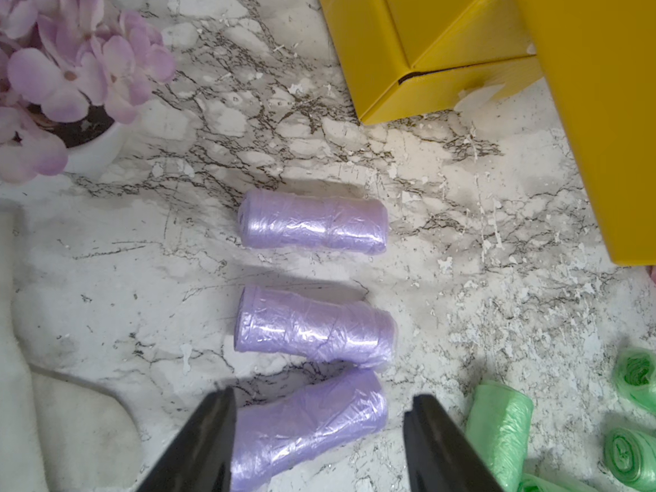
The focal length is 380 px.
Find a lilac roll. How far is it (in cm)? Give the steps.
Pixel: (294, 324)
Endpoints: (237, 317), (394, 338)
Size in pixels = sqrt((394 - 237)^2 + (338 - 317)^2) = 158 px
Real size ≈ 9.8 cm
Depth = focal length * real size / size in pixels = 380 * 9.8 / 158 = 23.6 cm
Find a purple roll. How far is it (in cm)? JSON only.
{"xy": [335, 411], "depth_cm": 22.3}
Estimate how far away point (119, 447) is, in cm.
20.5
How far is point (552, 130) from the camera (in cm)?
38.8
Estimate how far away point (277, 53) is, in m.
0.302
